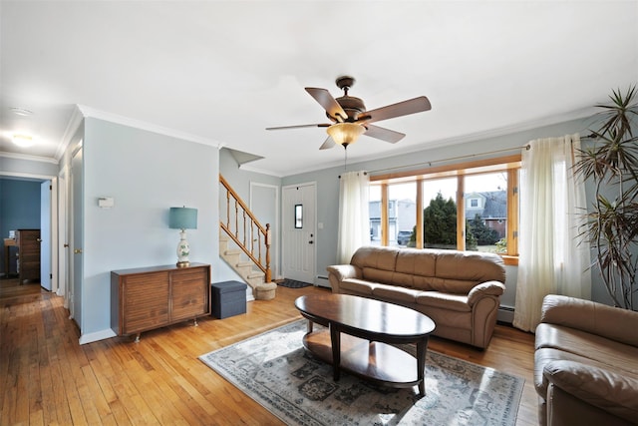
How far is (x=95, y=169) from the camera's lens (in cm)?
302

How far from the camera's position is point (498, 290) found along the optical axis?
2.77m

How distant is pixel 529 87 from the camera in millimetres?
2473

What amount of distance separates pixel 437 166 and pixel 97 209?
4.50 m

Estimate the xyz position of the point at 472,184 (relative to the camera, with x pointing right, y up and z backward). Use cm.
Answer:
(230, 44, -407)

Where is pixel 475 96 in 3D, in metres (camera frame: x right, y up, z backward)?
(1.53, 1.14, -2.65)

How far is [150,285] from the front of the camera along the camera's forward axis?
3061 mm

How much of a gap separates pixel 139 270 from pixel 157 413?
5.67ft

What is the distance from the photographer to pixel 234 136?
3865 mm

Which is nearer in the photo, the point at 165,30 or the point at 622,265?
the point at 165,30

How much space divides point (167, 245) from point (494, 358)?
3962mm

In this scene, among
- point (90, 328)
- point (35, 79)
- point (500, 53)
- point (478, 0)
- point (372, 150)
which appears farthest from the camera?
point (372, 150)

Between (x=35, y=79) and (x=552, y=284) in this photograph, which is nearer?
(x=35, y=79)

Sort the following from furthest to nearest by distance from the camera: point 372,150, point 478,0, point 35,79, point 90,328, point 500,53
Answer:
1. point 372,150
2. point 90,328
3. point 35,79
4. point 500,53
5. point 478,0

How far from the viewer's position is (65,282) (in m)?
4.30

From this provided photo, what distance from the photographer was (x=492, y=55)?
201 centimetres

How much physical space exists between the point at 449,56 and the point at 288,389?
282cm

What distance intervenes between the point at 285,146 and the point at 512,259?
361 cm

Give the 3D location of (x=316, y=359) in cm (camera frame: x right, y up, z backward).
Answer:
(-2, -138, -255)

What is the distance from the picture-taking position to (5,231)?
632 centimetres

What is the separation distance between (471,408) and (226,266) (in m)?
3.55

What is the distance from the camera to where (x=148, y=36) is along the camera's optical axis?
1.83m

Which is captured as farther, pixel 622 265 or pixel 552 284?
pixel 552 284
